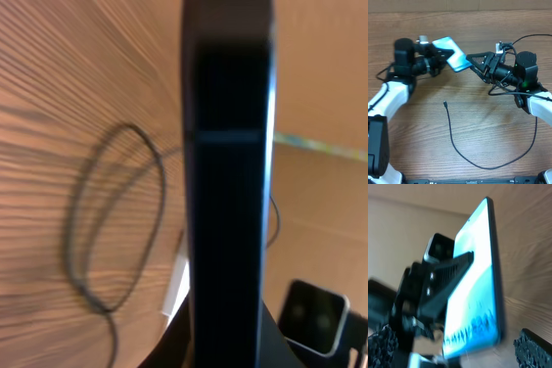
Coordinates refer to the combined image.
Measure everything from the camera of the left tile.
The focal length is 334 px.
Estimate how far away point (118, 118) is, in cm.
31.7
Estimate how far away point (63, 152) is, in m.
0.259
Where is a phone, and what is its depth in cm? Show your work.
Pixel: (314, 318)
Edges: (303, 346), (323, 288)
Size in the image = √((323 − 303)² + (346 − 288)²) = 61 px
Real size ≈ 4.1 cm
Depth = focal length × real size ÷ size in the image = 334 × 4.1 ÷ 61 = 22.4 cm
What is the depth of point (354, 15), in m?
0.430
